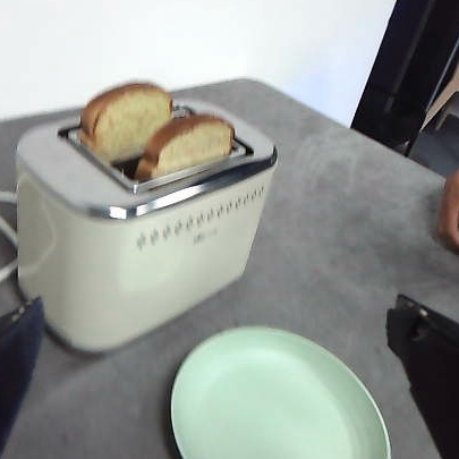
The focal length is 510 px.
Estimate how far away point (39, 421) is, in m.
0.44
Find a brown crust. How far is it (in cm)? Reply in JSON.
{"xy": [181, 125], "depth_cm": 44.4}
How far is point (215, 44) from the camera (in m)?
1.14
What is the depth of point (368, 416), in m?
0.49
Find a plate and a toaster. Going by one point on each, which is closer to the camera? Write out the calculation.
Plate: pixel (268, 408), depth ≈ 48.8 cm
Toaster: pixel (121, 252), depth ≈ 42.6 cm
Compare the depths: 42.6 < 48.8
Closer: toaster
